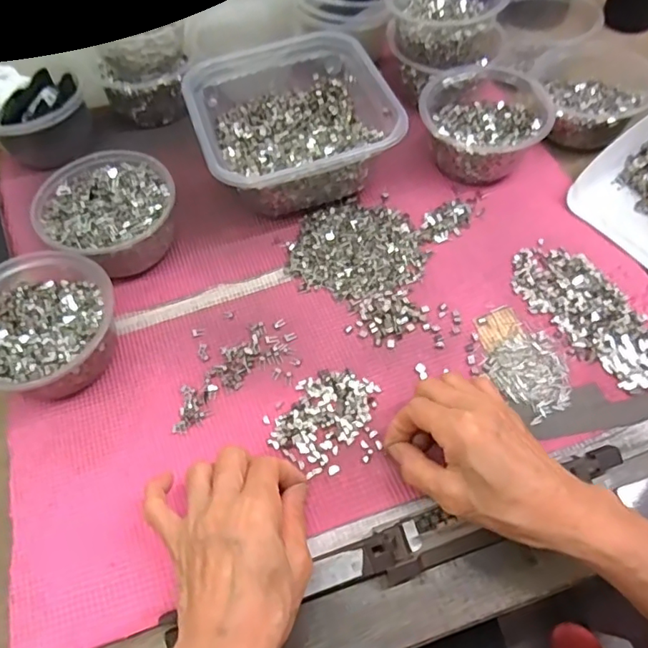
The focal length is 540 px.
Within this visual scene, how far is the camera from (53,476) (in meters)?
0.389

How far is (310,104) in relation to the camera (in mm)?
549

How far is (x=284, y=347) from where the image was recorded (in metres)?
0.434

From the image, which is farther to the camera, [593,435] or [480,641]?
[480,641]

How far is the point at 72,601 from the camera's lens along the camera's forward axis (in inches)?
13.56

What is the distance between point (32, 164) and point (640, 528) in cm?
60.2

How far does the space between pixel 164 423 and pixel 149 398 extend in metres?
0.025

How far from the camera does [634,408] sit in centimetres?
39.5

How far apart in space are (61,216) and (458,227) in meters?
0.343

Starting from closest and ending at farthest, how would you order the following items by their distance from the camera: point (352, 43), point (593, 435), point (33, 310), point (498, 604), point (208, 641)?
point (208, 641) < point (498, 604) < point (593, 435) < point (33, 310) < point (352, 43)

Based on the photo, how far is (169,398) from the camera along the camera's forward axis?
16.45 inches

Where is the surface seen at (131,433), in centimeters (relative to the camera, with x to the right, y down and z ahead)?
(-14.3, 8.2, 40.4)

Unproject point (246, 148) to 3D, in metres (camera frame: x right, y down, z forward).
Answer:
(-0.076, -0.172, 0.531)

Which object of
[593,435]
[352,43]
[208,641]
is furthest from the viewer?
[352,43]

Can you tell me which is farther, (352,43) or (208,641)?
(352,43)

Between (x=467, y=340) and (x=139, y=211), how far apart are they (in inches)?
11.22

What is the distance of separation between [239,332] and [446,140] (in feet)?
0.813

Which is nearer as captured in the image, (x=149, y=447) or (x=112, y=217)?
(x=149, y=447)

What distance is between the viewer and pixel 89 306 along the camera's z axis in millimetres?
417

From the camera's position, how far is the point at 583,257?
0.461m

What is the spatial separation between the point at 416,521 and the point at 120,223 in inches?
12.51

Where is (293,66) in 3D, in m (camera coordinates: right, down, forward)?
(-0.030, -0.256, 0.540)

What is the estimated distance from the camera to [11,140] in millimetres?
529
